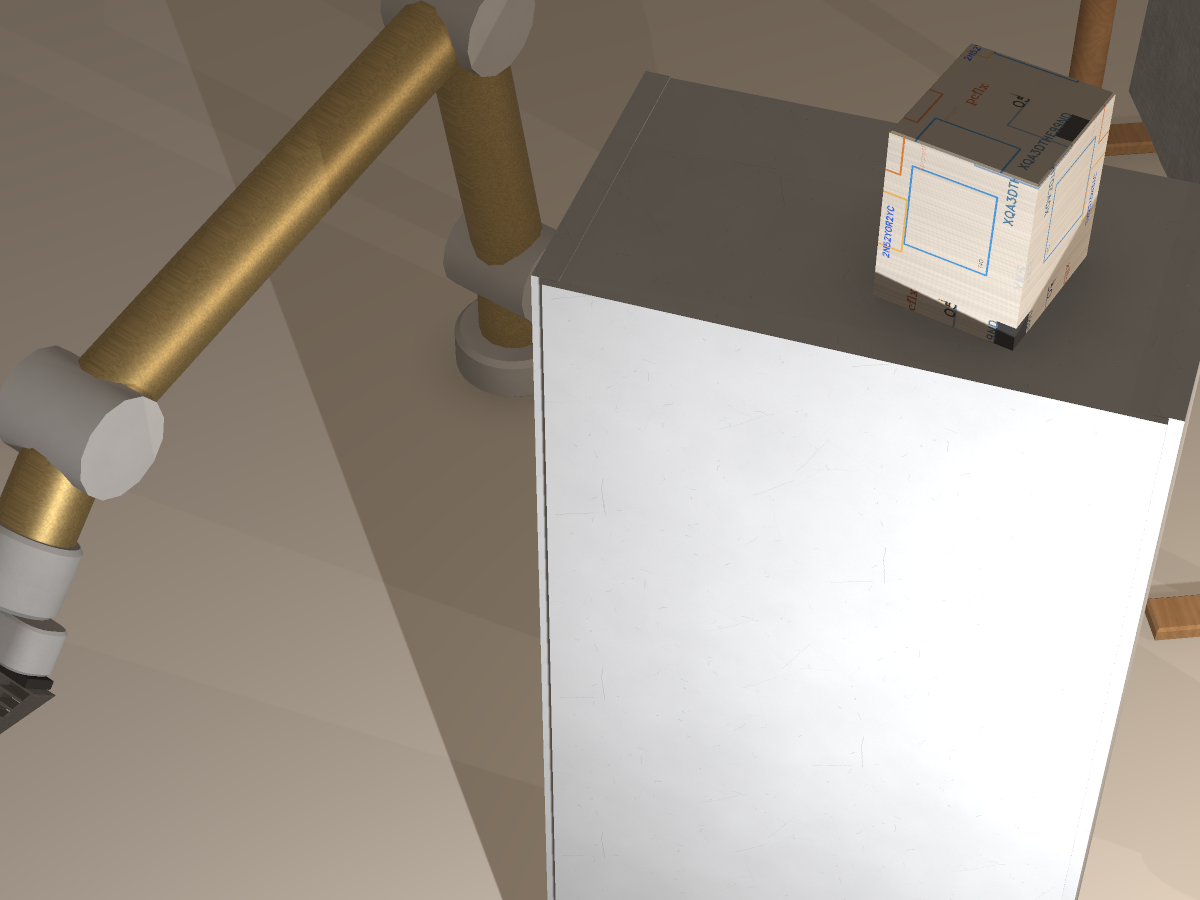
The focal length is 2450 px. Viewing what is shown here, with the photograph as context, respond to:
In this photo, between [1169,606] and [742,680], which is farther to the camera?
[1169,606]

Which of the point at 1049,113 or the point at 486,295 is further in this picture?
the point at 486,295

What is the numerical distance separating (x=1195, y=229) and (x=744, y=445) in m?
0.212

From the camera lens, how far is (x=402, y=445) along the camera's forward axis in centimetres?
175.9

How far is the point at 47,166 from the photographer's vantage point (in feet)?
6.537

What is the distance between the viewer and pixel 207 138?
201.9 centimetres

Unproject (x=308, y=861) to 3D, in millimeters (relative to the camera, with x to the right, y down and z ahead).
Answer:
(-179, 252, 1498)

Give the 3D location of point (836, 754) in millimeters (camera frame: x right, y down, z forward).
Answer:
(112, 144, 1154)

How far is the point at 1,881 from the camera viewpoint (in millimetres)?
1488

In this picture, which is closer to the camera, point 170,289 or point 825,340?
point 825,340

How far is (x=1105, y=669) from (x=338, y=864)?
0.603 m

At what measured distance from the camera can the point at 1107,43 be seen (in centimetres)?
192.6

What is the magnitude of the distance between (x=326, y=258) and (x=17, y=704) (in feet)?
1.863

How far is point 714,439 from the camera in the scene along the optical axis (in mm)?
1039

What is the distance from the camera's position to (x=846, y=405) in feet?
3.284

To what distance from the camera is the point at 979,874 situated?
118.0 cm

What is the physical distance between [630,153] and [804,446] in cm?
15.6
